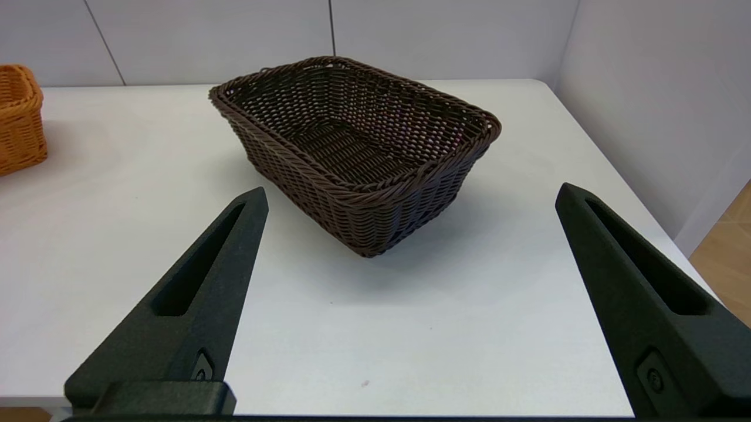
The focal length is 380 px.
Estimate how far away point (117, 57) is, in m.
0.704
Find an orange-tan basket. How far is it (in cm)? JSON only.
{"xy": [21, 117], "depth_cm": 47.0}
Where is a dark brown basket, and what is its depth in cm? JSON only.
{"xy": [351, 135], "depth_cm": 52.1}
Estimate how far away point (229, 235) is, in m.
0.098
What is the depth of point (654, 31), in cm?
44.6
